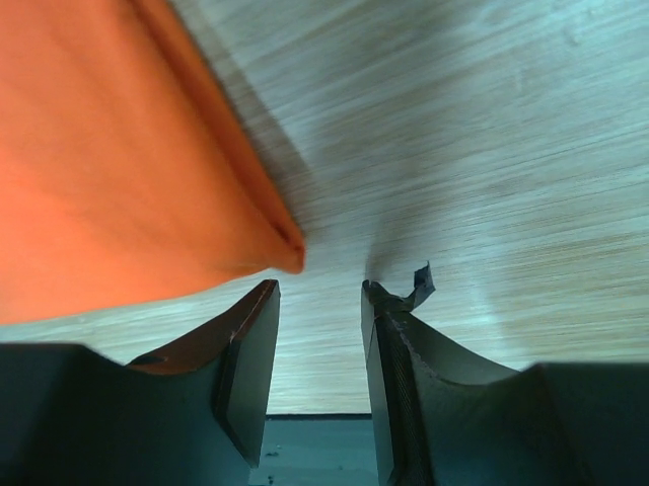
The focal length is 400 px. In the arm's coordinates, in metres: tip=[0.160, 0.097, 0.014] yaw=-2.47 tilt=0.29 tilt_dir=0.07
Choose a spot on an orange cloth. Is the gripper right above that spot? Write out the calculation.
Orange cloth: at (138, 196)
Going straight down, the gripper lands at: (323, 276)
Error right in the picture ~ -0.064 m
Error up in the picture ~ 0.033 m
Picture right, in the arm's axes = (cos(yaw), sin(yaw)) = (cos(-2.47), sin(-2.47)) = (-0.783, -0.622)
Picture up, in the arm's axes = (-sin(yaw), cos(yaw)) = (0.622, -0.783)
Move = error right * picture right + error up * picture up = -0.064 * (-0.783, -0.622) + 0.033 * (0.622, -0.783) = (0.071, 0.014) m
Goal = tip + move = (0.160, 0.097) + (0.071, 0.014) = (0.231, 0.111) m
Distance to move = sqrt(0.071**2 + 0.014**2) = 0.072 m
Lined up (within 0.02 m)? 0.072 >= 0.02, so no
